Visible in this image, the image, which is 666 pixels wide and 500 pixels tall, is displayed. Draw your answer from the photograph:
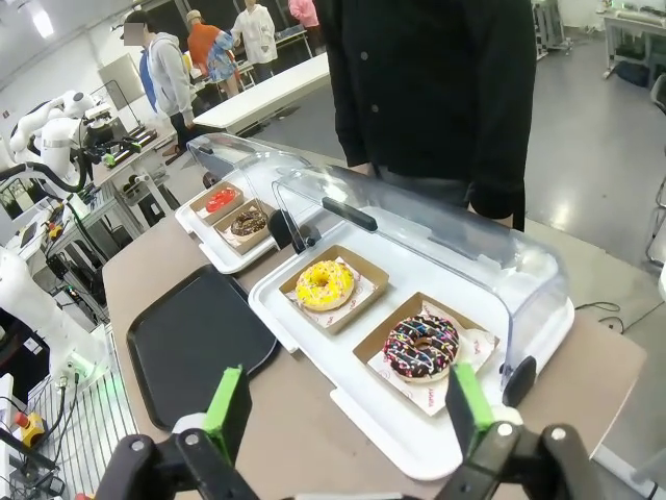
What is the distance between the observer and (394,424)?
1.304 ft

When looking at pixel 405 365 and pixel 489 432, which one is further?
pixel 405 365

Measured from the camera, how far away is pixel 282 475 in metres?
0.41

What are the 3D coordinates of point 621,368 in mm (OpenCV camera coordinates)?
(353, 127, 344)

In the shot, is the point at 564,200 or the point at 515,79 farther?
the point at 564,200

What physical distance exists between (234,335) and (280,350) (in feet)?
0.39

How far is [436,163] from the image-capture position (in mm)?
576

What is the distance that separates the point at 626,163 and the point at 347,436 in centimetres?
203.5

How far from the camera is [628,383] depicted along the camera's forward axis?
32.7 centimetres

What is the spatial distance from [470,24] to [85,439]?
46.34 inches

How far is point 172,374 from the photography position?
2.075ft

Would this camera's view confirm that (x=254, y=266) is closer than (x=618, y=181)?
Yes

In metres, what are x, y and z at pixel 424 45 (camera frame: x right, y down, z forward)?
(0.131, -0.293, 0.446)

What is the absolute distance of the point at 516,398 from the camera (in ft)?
1.17

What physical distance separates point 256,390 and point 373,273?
245 mm

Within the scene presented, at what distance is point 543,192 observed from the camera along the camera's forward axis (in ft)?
5.48

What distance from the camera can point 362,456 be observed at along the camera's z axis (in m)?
0.39
